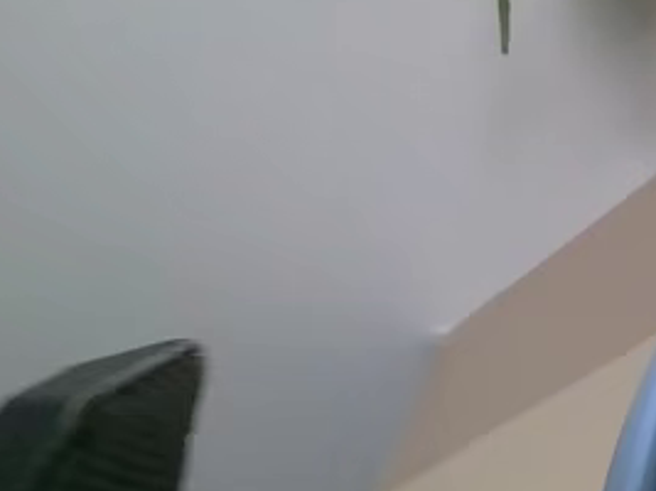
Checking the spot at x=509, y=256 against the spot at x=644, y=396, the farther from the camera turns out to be the spot at x=509, y=256.
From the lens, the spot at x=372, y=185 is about 82.1 cm away.
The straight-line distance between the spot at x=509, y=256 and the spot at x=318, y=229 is 17.3 cm.
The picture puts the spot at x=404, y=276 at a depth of 87.6 cm.
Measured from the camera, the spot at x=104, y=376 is 8.1 cm away.
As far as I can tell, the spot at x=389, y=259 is 86.8 cm from the camera.
